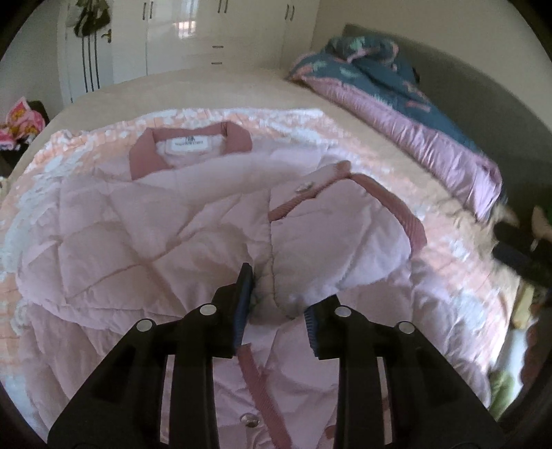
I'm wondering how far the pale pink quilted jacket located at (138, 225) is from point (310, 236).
Roughly 7.4 inches

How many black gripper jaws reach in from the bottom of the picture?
Two.

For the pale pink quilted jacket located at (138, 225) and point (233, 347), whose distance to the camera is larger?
The pale pink quilted jacket located at (138, 225)

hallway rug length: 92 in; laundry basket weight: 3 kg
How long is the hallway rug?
The hallway rug is 92 in long.

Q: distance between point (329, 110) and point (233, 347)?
Roughly 34.4 inches

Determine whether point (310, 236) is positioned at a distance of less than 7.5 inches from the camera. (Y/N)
Y

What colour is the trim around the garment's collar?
The collar trim is a dusty reddish brown.

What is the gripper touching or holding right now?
It is gripping part of a pale pink garment, apparently a sleeve.

